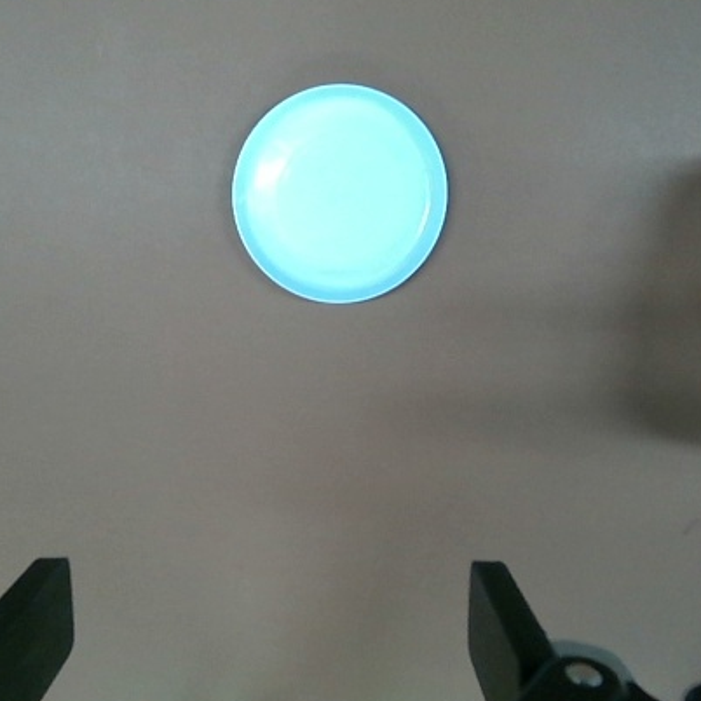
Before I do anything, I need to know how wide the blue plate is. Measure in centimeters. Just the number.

18.5

